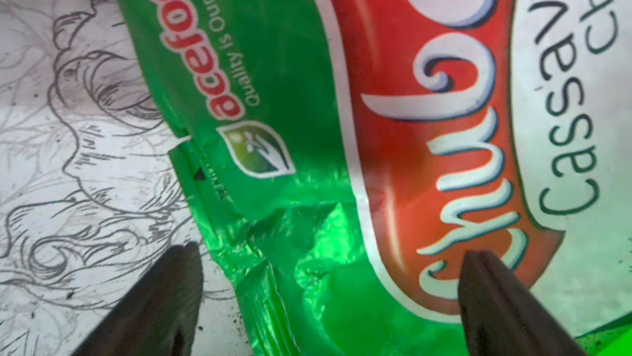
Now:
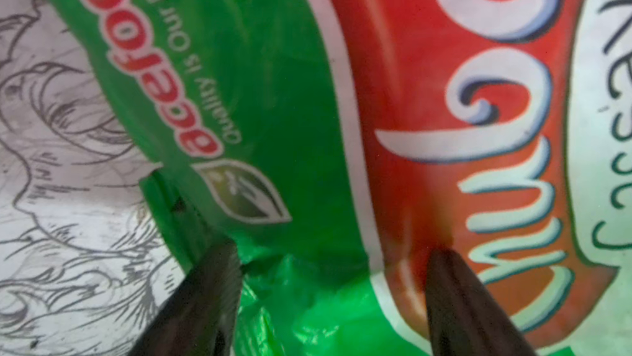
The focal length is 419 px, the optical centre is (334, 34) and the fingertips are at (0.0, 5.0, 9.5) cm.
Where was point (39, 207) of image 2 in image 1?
[83, 172]
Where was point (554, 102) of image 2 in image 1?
[498, 79]
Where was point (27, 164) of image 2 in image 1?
[76, 135]
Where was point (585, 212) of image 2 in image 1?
[532, 179]
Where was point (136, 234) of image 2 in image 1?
[162, 198]
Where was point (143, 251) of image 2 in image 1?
[166, 213]
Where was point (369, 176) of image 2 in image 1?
[356, 132]
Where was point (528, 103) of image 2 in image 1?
[477, 77]
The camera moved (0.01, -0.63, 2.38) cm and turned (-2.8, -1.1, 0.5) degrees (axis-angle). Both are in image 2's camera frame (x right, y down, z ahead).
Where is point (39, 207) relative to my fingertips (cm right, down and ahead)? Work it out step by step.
Same point in image 1: (83, 172)
Lens distortion: small
Corrected for the turn = (83, 172) rotated by (2.8, 1.1, -0.5) degrees = (98, 150)
Parallax in x = 98 - 39 = 59 px
Pixels from centre = 98 - 334 = -236 px
Depth = (focal length * move right - pixels from centre * move ahead) / parallax = (419 * 0.01 - (-236) * 2.38) / 59 = (4.19 - (-561.68)) / 59 = 565.87 / 59 = 9.6 cm
Right of the camera: about -6.7 cm
Down from the camera: about 3.7 cm
Offset = (right, down, depth) - fingertips = (-6.7, 3.7, 9.6) - (0.0, 5.0, 9.5) = (-6.7, -1.3, 0.1) cm
Between the fingers? no
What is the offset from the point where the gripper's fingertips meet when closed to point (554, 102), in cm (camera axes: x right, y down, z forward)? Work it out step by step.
Same point in image 1: (498, 79)
Lens distortion: small
Corrected for the turn = (498, 79) rotated by (2.8, 1.1, -0.5) degrees = (507, 57)
Parallax in x = 507 - 554 = -47 px
Pixels from centre = 507 - 334 = 173 px
Depth = (focal length * move right - pixels from centre * move ahead) / parallax = (419 * 0.01 - 173 * 2.38) / (-47) = (4.19 - 411.74) / (-47) = -407.55 / (-47) = 8.7 cm
Right of the camera = (x - centre x) * depth / focal length = (554 - 334) * 8.7 / 419 = 4.6 cm
Down from the camera = (y - centre y) * depth / focal length = (102 - 34) * 8.7 / 419 = 1.4 cm
Offset = (right, down, depth) - fingertips = (4.6, 1.4, 8.7) - (0.0, 5.0, 9.5) = (4.6, -3.6, -0.8) cm
Between the fingers? no
